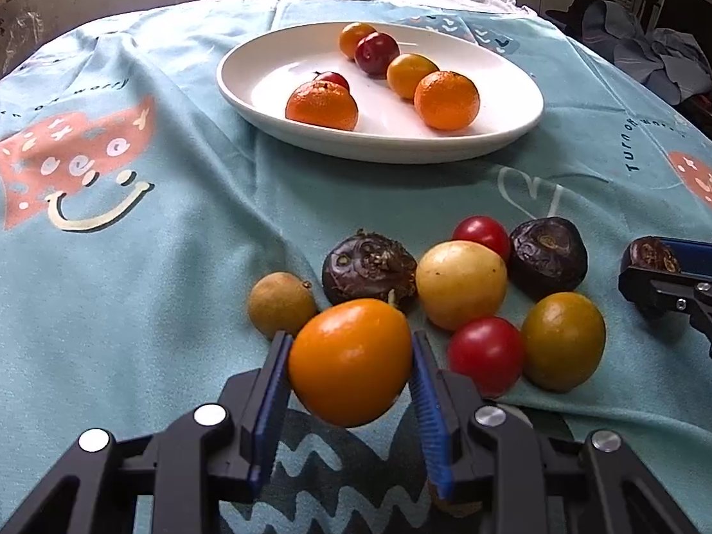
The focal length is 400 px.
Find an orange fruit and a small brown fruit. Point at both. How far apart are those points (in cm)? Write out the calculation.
Orange fruit: pixel (350, 362), depth ≈ 9.7 cm
Small brown fruit: pixel (283, 304), depth ≈ 14.9 cm
Gap in the image plane ≈ 2.6 cm
Depth gap = 14.9 − 9.7 = 5.2 cm
Straight-line distance = √(gap in the image plane² + depth gap²) = √(2.6² + 5.2²) = 5.8 cm
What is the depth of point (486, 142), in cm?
20.8
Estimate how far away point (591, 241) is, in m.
0.202
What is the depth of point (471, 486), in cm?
6.1
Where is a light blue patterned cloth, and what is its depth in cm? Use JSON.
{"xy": [92, 251], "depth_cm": 17.7}
